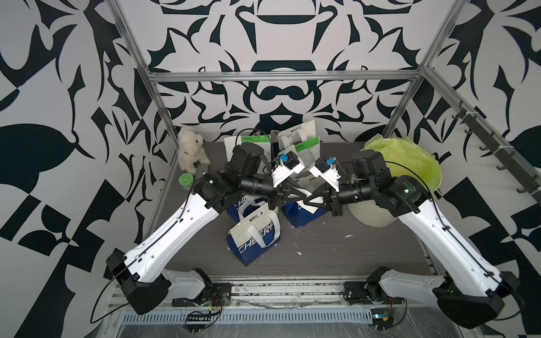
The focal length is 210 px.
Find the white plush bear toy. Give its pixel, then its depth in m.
(191, 150), 0.979 m
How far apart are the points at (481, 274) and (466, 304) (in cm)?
6.4
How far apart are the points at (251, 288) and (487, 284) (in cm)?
64.0
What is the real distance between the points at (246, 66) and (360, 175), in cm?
71.8
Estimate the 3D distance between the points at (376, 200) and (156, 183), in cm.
97.2
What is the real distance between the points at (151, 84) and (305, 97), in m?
0.73
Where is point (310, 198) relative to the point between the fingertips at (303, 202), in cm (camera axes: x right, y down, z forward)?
1.7, -1.4, -2.0
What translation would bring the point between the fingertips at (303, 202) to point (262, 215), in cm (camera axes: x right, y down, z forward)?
-11.9, 6.0, 9.6
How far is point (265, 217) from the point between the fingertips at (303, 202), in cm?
17.2
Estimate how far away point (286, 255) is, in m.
0.84
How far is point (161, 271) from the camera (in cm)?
41.8
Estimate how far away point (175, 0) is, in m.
0.76
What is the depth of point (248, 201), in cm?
80.8
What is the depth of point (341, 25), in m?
0.83
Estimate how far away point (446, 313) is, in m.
0.45
